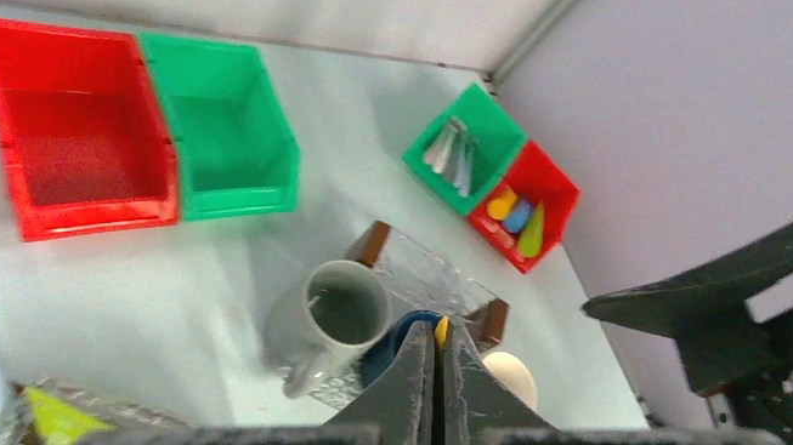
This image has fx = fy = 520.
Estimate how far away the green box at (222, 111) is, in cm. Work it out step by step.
Real size ≈ 18.5 cm
Endpoints: (205, 42), (248, 213)
Apparent size = √((248 − 205)² + (213 − 42)²) = 176 px
Depth = focal length × real size / apparent size = 520 × 18.5 / 176 = 54.7 cm
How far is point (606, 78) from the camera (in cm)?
85.6
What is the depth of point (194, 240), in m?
0.529
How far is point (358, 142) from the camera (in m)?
0.726
